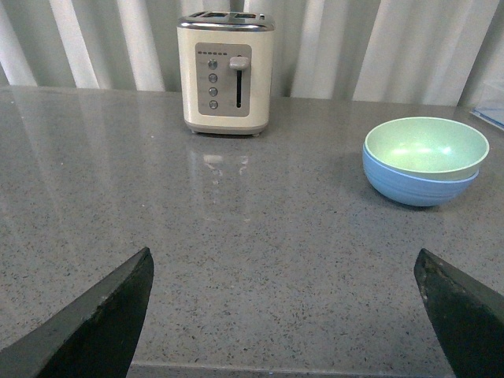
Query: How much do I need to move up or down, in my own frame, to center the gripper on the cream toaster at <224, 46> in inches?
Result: A correction of 1.1 inches up.
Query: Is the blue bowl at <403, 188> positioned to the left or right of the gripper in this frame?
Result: Right, that's it.
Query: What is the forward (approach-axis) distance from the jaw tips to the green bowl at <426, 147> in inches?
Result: 12.8 inches more.
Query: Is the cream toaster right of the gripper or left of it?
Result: I'm going with left.
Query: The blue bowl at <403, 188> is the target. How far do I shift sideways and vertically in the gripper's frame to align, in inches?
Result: In the gripper's frame, pointing the fingers straight at the blue bowl at <403, 188> calls for a shift of 6.4 inches to the right and 4.0 inches down.
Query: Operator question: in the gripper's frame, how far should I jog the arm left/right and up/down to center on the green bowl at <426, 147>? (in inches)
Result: It's 9.1 inches to the right and 3.6 inches down.
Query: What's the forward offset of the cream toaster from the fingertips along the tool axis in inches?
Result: 16.7 inches or so.
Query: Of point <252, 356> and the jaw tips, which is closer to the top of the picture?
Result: The jaw tips are nearer the top of the picture than point <252, 356>.
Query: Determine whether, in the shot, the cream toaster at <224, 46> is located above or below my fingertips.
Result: In the shot, the cream toaster at <224, 46> is above the fingertips.
